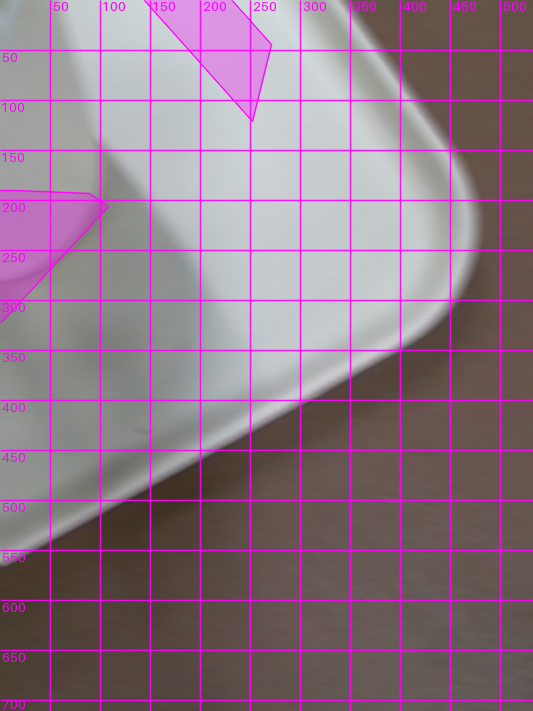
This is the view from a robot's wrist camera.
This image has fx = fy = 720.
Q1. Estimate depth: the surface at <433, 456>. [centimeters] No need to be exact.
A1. 17

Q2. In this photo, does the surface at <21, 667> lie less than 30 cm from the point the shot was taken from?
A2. Yes.

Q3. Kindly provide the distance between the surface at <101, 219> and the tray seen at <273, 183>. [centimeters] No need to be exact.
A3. 4

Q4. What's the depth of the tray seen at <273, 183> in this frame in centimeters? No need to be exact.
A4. 18

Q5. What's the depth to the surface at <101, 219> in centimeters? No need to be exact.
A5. 18

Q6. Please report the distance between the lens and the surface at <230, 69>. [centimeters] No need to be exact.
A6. 19

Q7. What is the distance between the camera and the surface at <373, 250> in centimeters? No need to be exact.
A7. 18

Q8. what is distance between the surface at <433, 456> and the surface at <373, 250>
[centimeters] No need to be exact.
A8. 5

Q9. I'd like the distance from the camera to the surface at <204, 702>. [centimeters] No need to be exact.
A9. 16

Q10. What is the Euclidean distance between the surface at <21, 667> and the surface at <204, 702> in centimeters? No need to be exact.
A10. 4

